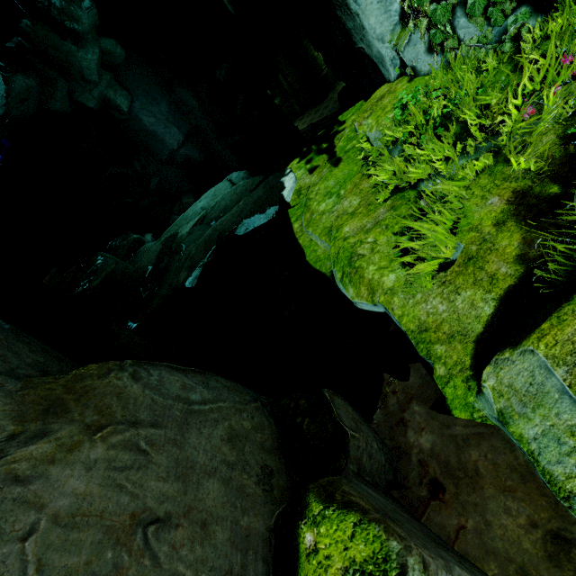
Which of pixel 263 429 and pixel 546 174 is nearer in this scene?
pixel 263 429

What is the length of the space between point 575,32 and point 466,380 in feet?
11.6

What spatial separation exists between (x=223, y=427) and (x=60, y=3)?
19495mm

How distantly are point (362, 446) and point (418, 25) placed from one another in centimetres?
484

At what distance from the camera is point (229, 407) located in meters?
2.21

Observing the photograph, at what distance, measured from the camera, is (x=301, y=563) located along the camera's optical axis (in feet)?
4.04

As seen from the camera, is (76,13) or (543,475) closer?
(543,475)

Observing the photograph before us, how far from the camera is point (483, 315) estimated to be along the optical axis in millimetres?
2396

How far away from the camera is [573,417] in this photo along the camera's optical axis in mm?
1471

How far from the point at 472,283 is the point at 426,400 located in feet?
3.65

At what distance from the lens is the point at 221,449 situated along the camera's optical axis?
6.15ft

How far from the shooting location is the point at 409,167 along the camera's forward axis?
334 centimetres

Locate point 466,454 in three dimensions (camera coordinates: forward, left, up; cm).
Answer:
(205, -127, -118)

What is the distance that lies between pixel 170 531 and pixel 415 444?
6.38ft

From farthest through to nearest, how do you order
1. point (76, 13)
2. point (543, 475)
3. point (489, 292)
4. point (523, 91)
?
point (76, 13) > point (523, 91) > point (489, 292) > point (543, 475)

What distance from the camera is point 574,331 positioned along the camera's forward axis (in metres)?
1.56

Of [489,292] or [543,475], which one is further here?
[489,292]

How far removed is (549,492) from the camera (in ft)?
5.31

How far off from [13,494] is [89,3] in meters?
19.6

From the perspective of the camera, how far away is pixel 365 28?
172 inches

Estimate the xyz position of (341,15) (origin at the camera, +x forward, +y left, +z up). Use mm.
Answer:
(4605, -856, 4354)

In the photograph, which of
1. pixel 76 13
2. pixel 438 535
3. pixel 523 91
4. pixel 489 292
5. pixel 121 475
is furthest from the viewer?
pixel 76 13

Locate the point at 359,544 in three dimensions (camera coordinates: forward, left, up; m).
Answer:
(1.12, -0.28, -1.00)
